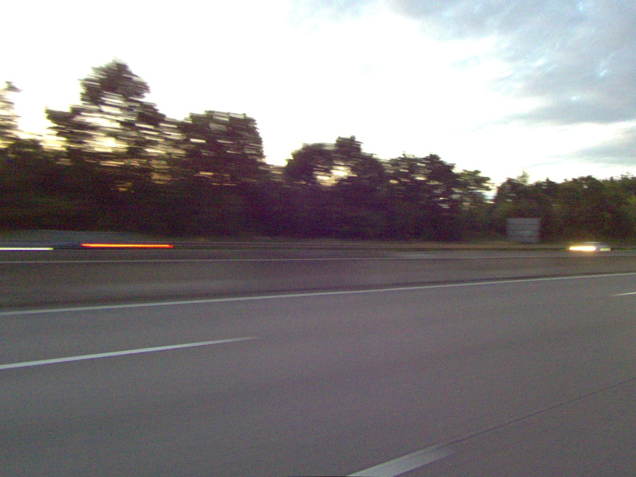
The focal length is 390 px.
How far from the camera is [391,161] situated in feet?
166

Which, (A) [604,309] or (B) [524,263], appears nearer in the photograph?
(A) [604,309]

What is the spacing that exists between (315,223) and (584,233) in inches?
2141

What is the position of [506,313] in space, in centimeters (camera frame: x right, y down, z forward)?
(391, 149, 797)

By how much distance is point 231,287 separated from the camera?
9.76 metres

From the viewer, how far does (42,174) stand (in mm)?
31646

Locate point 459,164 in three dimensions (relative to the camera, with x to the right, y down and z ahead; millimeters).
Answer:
(17382, -8755, 47477)

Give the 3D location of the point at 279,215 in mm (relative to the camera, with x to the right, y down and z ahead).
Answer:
(-3725, -2154, 38594)

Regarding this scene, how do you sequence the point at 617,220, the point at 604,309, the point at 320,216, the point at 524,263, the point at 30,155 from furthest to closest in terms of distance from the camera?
the point at 617,220 > the point at 320,216 > the point at 30,155 > the point at 524,263 > the point at 604,309

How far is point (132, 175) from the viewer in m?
32.7

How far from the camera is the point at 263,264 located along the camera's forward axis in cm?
1034

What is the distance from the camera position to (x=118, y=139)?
32.3 meters

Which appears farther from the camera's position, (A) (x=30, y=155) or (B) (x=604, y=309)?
(A) (x=30, y=155)

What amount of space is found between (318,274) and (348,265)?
1.09 metres

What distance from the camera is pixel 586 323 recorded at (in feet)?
22.9

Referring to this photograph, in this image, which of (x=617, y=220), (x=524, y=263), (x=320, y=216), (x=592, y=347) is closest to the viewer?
(x=592, y=347)

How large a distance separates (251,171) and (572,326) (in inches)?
1409

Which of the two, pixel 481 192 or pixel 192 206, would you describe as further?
pixel 481 192

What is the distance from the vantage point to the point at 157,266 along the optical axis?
9091 millimetres

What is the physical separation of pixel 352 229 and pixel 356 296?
110 feet

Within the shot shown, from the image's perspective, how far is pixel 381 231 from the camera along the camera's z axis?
4676 cm

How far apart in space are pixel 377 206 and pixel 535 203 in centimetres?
3039

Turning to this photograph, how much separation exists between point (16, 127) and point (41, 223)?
714 centimetres
